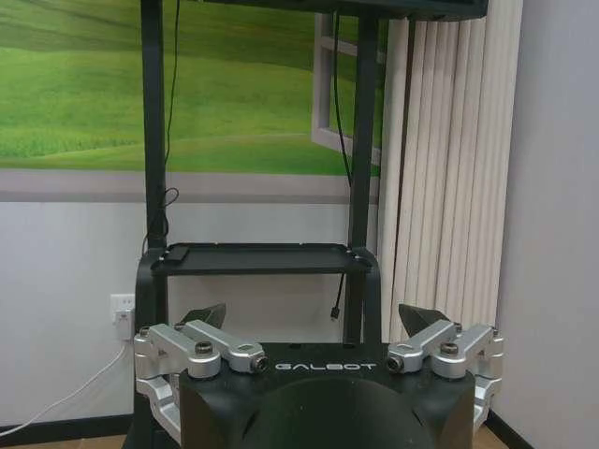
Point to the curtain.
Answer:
[441, 179]

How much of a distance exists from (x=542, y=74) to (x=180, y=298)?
1154 millimetres

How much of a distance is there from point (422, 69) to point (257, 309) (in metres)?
0.806

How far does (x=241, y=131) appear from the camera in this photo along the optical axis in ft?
3.304

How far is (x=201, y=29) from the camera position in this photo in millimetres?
947

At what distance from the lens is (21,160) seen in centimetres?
91.8

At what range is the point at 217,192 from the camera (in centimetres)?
102.0

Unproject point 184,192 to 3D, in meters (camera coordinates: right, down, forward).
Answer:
(-0.302, -0.097, 1.005)

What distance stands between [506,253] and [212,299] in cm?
87.3

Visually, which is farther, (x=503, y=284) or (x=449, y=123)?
(x=503, y=284)

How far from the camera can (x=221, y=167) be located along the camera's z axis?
39.82 inches

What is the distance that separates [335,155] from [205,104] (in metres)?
0.388

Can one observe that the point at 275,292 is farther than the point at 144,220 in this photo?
Yes

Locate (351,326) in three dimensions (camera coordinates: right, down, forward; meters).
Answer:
(0.156, 0.275, 1.009)

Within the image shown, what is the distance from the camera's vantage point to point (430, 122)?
3.164ft

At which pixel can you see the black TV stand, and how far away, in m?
[256,257], 0.868 m

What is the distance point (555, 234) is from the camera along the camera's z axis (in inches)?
36.11

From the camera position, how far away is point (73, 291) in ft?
3.249
